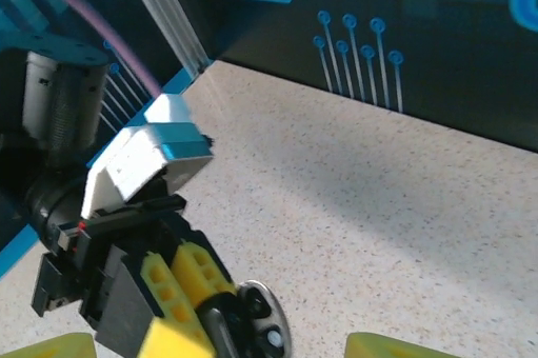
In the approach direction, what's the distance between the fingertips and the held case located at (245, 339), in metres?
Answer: Approx. 0.089 m.
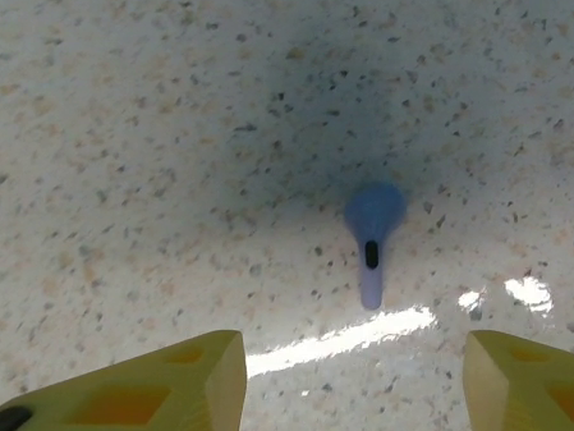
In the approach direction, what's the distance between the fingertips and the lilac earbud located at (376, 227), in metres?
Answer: Approx. 0.037 m.
